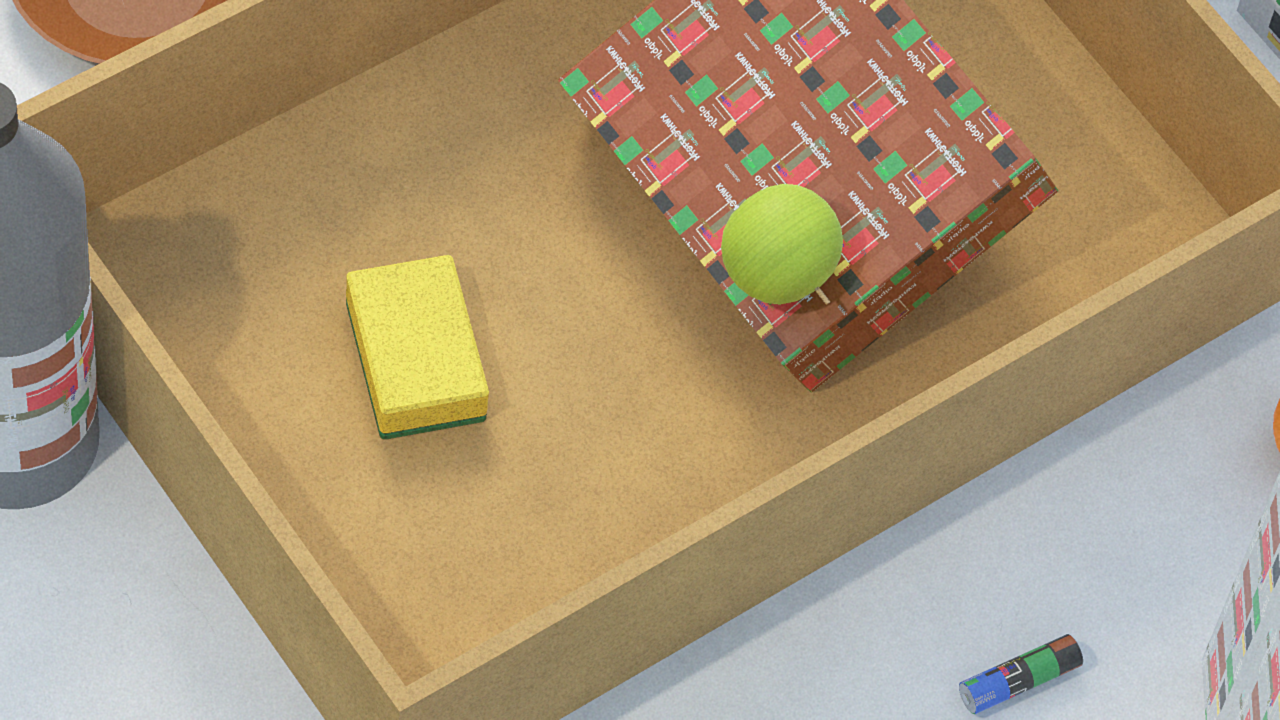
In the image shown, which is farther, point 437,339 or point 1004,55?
point 1004,55

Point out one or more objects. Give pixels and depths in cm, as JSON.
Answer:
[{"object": "battery", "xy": [1021, 674], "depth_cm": 224.1}, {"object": "box", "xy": [821, 131], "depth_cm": 230.9}]

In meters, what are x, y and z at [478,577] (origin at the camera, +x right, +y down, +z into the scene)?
(-0.084, 0.113, 2.262)

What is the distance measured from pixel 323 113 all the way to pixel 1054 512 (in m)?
0.462

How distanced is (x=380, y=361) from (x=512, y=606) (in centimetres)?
15.0

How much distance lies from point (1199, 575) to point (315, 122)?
0.545m

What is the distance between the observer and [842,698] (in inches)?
88.42

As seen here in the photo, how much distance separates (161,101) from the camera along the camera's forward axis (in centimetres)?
231.5

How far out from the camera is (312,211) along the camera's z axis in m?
2.370

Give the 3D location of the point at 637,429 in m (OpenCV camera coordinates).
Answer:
(-0.001, 0.037, 2.315)

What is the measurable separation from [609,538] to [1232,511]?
1.102 ft

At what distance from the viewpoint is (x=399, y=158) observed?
239.2 cm

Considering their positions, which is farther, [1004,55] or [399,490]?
[1004,55]

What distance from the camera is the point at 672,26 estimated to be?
2.351 meters

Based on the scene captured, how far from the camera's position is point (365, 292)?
90.97 inches

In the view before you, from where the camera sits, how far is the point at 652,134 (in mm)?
2338

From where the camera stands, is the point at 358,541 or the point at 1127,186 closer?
the point at 358,541

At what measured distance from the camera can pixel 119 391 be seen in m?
2.259
